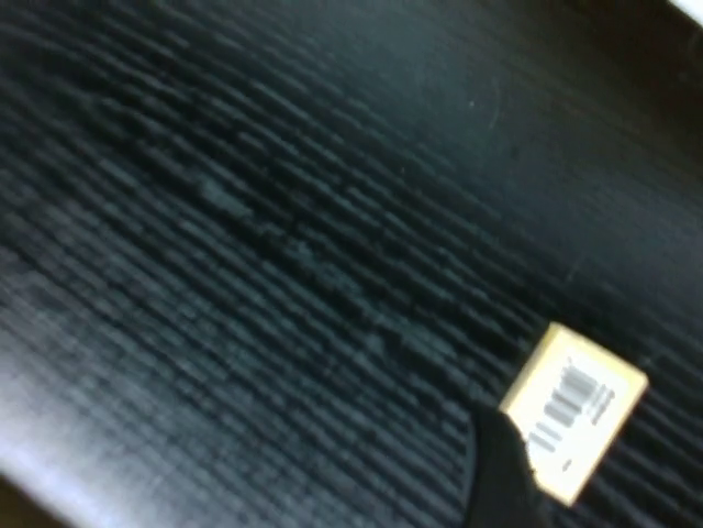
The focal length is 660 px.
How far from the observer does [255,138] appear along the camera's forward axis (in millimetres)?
170

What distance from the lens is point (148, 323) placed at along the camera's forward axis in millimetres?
170

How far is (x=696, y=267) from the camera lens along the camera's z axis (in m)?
0.16

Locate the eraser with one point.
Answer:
(573, 413)

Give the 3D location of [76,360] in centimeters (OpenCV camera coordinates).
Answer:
(-6.9, 2.1, 17.1)

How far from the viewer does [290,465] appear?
16.7 cm

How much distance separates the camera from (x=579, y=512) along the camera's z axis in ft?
0.53

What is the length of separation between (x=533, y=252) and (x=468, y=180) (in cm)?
2.4

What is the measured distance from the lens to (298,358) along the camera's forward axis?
0.551 ft

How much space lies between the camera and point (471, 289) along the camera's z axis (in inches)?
6.53

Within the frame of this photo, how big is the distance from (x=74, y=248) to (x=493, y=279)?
0.11 m

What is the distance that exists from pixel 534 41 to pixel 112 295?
12.3 centimetres

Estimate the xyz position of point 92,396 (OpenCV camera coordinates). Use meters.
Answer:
(-0.065, 0.030, 0.170)

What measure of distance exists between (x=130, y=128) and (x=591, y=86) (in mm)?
116

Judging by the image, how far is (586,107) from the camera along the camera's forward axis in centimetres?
16.5
